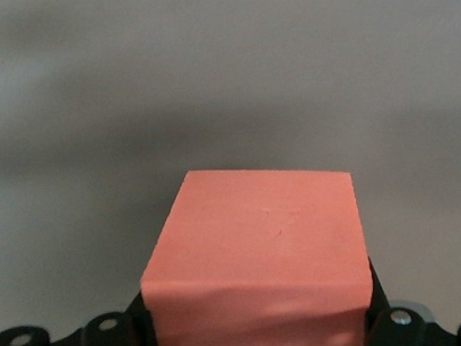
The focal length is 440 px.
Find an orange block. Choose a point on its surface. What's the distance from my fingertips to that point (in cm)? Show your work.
Where the fingertips would meet: at (266, 273), depth ≈ 16.4 cm
Orange block: at (255, 280), depth ≈ 11.7 cm
Forward = object depth - fingertip depth = 11.7 - 16.4 = -4.7 cm
Right of the fingertips ≈ 0.0 cm
Down from the fingertips ≈ -1.5 cm
Straight-line distance = √(forward² + right² + down²) = √((-4.7)² + 0.0² + (-1.5)²) = 4.9 cm
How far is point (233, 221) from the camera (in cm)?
14.2
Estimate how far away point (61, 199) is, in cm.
33.9
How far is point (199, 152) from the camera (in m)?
0.323
